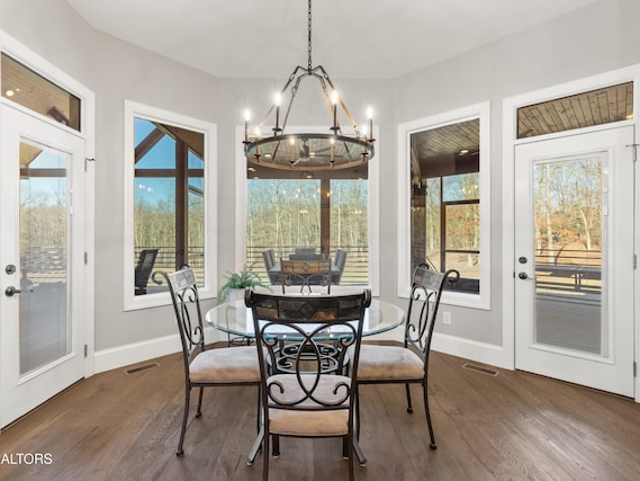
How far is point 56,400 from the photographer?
269 cm

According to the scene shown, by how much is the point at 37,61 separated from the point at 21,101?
13.8 inches

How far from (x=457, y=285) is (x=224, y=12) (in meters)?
3.42

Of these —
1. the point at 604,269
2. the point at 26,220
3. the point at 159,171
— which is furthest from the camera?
the point at 159,171

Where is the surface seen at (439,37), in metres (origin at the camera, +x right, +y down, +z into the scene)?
(1.13, -1.92, 3.49)

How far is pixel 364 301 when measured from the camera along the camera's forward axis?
1.55 meters

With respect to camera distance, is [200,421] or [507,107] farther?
[507,107]

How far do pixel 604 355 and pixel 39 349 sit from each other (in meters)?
4.36

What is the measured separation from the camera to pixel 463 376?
3246 millimetres

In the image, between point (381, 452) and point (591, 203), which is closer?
point (381, 452)

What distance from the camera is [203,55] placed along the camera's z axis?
3709mm

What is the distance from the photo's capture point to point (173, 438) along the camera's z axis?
2.20 meters

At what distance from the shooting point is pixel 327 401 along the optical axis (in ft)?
5.54

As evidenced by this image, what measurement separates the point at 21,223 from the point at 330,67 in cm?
320

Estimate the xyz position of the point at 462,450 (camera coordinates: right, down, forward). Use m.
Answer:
(0.83, 1.21, 2.13)

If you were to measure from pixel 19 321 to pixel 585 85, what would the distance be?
4642mm

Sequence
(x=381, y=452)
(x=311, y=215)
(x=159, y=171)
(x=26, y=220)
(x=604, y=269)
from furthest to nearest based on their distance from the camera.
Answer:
1. (x=311, y=215)
2. (x=159, y=171)
3. (x=604, y=269)
4. (x=26, y=220)
5. (x=381, y=452)

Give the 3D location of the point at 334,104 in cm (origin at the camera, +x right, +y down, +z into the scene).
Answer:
(9, -81, 218)

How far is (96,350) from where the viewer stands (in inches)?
128

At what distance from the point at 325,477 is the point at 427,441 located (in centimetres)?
71

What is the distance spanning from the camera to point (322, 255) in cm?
444

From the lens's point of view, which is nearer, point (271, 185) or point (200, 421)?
point (200, 421)

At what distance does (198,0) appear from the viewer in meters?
2.89
